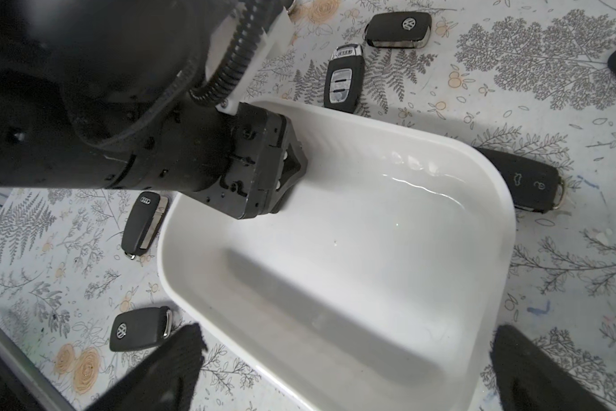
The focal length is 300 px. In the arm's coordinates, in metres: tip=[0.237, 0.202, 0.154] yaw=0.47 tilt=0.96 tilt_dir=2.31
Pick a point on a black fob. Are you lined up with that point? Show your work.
Black fob: pixel (523, 181)
Spot straight below the gripper: (419, 333)
Error right in the picture ≈ 0.082 m
Error up in the picture ≈ 0.089 m
Picture right, in the arm's axes = (cos(yaw), sin(yaw)) = (cos(0.47), sin(0.47)) = (0.892, 0.453)
Picture up, in the arm's axes = (-sin(yaw), cos(yaw)) = (-0.453, 0.892)
Move = error right · picture right + error up · picture up = 0.082 · (0.892, 0.453) + 0.089 · (-0.453, 0.892) = (0.033, 0.117) m
Goal = tip + move = (0.237, 0.202) + (0.033, 0.117) = (0.270, 0.319) m
Length of the move = √(0.033² + 0.117²) = 0.122 m
Lined up (within 0.02 m)? 0.122 ≥ 0.02, so no
